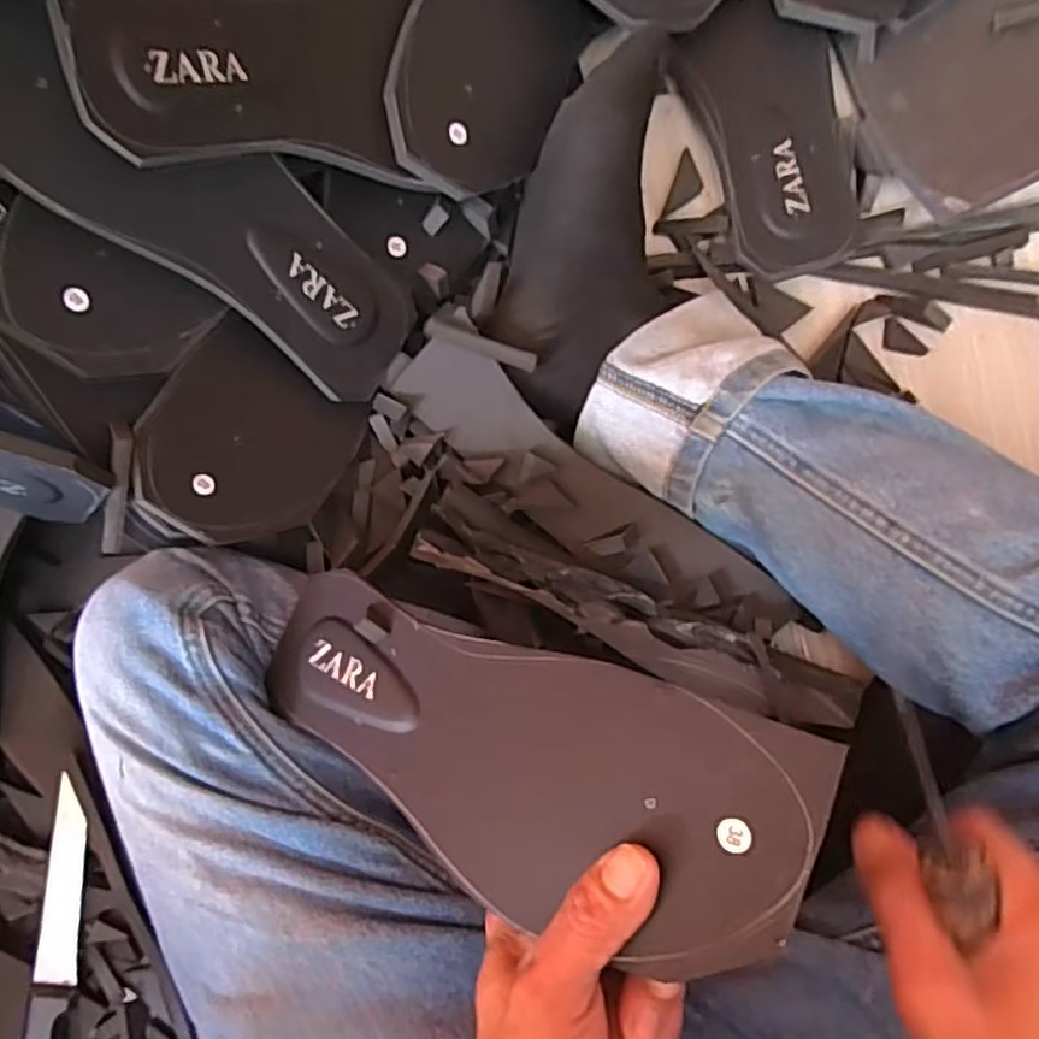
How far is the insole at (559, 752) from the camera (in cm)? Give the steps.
Endpoints: (271, 693), (807, 883)
Real span ≈ 22.9 cm
Span in the image = √((807 − 271)² + (883 − 693)²) = 569 px
Focal length ≈ 760 px
Distance = focal length × real span / span in the image = 760 × 22.9 / 569 = 30.6 cm
